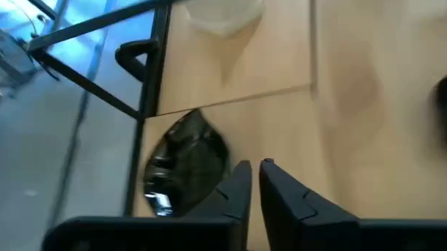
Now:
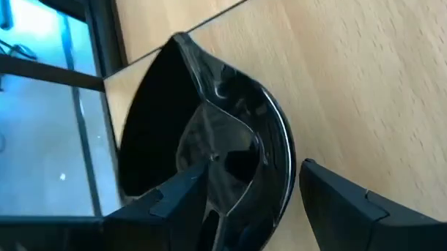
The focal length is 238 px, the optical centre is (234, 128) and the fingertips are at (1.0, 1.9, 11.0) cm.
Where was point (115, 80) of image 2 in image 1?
[151, 120]
